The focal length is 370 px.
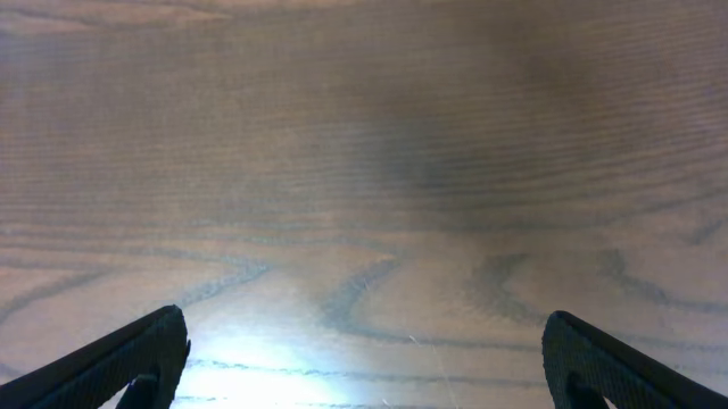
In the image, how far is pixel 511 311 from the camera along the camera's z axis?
8.88 inches

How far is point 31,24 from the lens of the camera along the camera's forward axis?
0.276 m

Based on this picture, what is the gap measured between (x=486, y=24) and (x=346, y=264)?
190 millimetres

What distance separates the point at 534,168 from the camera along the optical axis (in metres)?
0.238

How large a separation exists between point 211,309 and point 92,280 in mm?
84

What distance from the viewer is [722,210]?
22.8 cm

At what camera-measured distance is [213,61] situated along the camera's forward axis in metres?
0.262

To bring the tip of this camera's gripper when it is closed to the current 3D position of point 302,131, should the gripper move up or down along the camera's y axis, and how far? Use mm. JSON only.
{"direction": "up", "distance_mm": 84}

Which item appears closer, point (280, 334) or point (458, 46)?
point (280, 334)

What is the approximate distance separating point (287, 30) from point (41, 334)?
0.862ft

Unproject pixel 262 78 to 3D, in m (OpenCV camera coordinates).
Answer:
(-0.069, -0.087, 0.258)

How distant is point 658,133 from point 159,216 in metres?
0.332

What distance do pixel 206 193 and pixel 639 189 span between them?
0.281 m

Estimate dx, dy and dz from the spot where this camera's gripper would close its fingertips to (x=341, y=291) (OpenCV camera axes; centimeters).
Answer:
(-1.2, 2.1, 13.8)

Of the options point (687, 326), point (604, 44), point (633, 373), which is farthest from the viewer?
point (604, 44)

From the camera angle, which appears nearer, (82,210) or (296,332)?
(296,332)

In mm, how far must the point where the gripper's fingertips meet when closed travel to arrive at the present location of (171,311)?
47

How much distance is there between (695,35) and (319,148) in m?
0.262

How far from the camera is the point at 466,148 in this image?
0.242 meters

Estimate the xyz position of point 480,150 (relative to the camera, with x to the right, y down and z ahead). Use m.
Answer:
(0.079, -0.034, 0.242)

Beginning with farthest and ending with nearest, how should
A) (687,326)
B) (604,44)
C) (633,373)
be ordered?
(604,44)
(687,326)
(633,373)

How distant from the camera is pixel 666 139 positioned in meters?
0.236

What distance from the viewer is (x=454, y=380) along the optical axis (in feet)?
0.726

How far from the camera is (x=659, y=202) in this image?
0.230 m

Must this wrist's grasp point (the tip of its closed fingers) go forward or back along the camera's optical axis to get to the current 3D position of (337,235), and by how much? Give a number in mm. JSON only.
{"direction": "forward", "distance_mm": 143}

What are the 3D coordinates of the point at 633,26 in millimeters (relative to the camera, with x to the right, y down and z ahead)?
(185, -120, 248)

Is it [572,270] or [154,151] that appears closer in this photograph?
[572,270]
